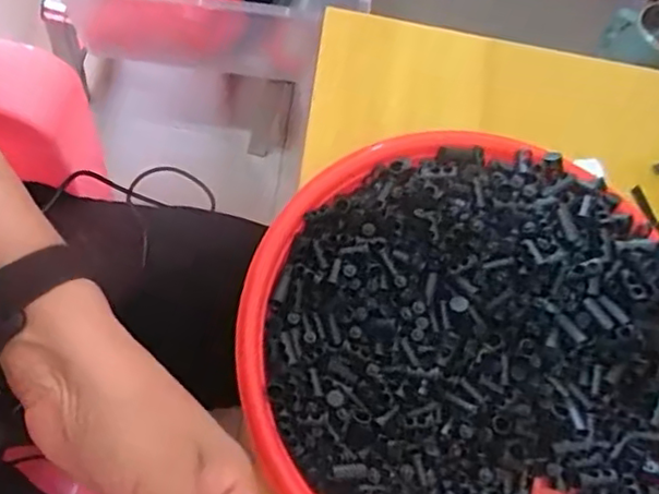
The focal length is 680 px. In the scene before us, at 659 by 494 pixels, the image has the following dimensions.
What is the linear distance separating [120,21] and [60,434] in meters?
0.49

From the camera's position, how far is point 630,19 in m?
0.86

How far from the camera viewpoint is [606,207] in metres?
0.40

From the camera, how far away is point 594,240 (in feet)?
1.27

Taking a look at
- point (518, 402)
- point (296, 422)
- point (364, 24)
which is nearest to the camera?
point (296, 422)

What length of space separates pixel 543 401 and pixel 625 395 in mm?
44

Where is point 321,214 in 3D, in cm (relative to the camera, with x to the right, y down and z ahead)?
(-0.7, -1.7, 36.5)

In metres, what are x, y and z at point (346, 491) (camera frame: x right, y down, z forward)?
(0.006, 0.117, 0.338)

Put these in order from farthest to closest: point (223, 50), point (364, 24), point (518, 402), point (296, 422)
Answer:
1. point (223, 50)
2. point (364, 24)
3. point (518, 402)
4. point (296, 422)

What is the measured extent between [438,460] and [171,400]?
0.516 ft

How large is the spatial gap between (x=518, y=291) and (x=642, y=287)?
62 mm

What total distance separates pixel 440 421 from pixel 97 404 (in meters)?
0.18

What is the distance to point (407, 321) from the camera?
1.198 feet

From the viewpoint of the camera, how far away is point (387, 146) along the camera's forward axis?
389 millimetres

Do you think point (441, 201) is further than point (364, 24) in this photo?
No

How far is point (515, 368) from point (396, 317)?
0.06 meters

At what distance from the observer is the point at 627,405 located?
1.268ft

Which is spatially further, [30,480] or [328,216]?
[30,480]

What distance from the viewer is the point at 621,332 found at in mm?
379

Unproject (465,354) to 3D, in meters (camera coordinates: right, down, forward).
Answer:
(0.065, 0.054, 0.367)

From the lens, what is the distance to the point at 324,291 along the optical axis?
1.182 feet

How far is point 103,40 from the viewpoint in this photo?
68.2 centimetres

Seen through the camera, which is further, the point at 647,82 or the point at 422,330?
the point at 647,82
